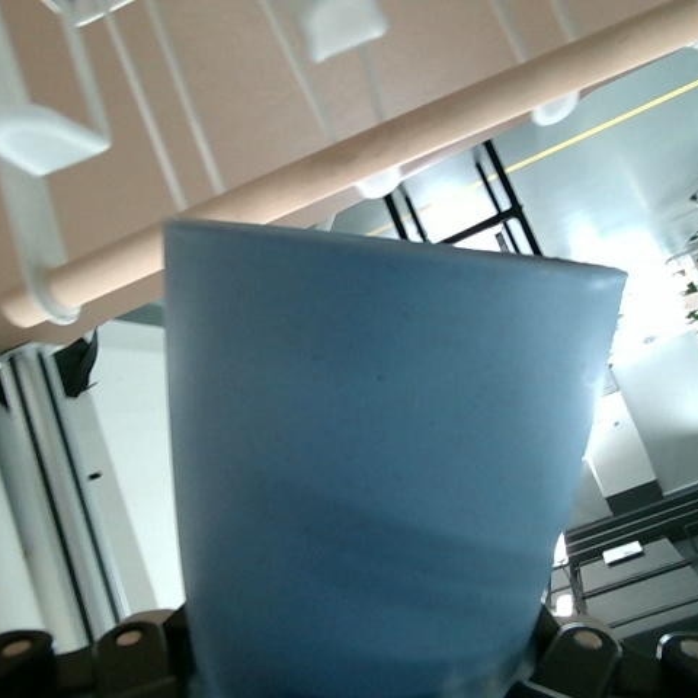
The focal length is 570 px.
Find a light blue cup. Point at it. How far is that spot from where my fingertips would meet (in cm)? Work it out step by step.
Where the fingertips would meet: at (375, 568), depth ≈ 16.4 cm
Light blue cup: at (381, 399), depth ≈ 7.7 cm
Forward = object depth - fingertip depth = 7.7 - 16.4 = -8.7 cm
Right of the fingertips ≈ 0.6 cm
Down from the fingertips ≈ -5.6 cm
Straight-line distance = sqrt(forward^2 + right^2 + down^2) = sqrt((-8.7)^2 + 0.6^2 + (-5.6)^2) = 10.4 cm
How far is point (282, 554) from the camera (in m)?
0.09
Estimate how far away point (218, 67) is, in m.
0.35
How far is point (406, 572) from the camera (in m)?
0.09
